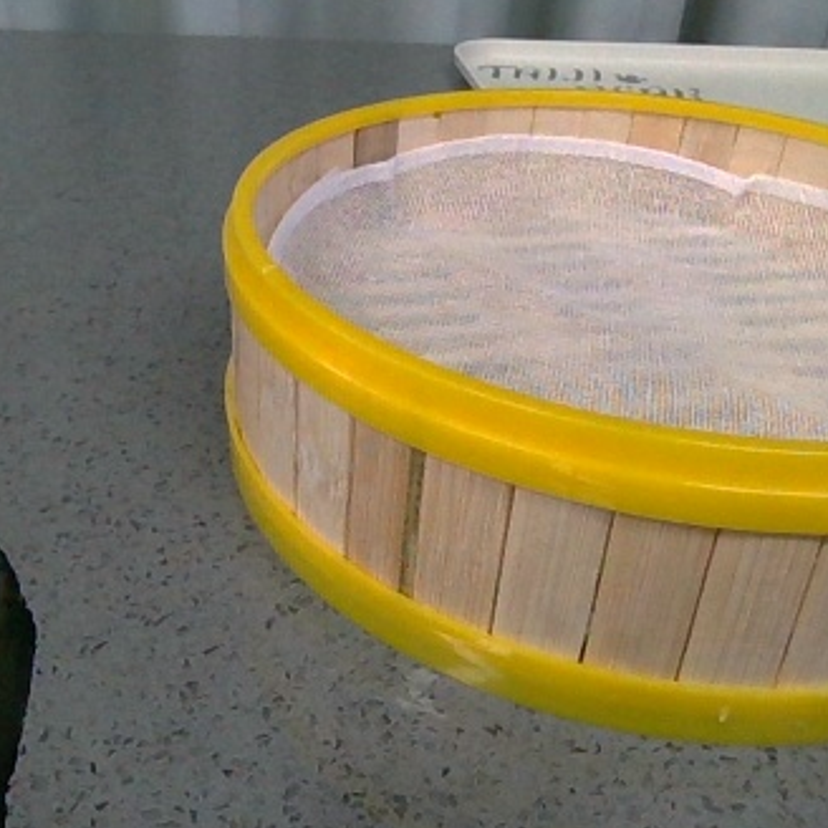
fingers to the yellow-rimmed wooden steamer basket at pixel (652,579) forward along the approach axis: 6.1cm
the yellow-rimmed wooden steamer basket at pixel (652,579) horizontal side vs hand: right
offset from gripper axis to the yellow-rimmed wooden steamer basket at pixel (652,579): right: 4.4cm; down: 4.6cm
